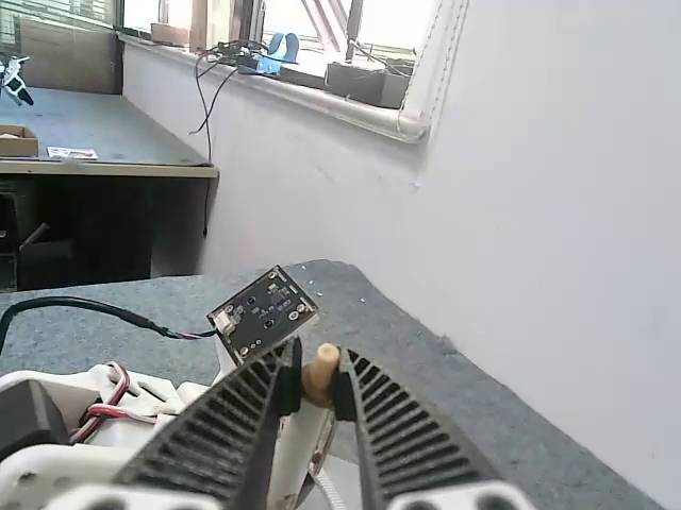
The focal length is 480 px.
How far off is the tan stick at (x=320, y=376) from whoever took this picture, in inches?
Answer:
Approximately 4.8 inches
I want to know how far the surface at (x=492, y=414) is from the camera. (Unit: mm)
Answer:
Approximately 534 millimeters
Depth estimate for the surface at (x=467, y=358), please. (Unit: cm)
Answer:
Approximately 62.3 centimeters
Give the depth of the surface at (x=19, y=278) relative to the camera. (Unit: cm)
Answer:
Approximately 129.2 centimeters
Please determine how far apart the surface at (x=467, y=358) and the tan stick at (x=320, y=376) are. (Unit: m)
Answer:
Approximately 0.535 meters
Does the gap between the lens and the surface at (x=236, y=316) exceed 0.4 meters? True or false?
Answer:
False
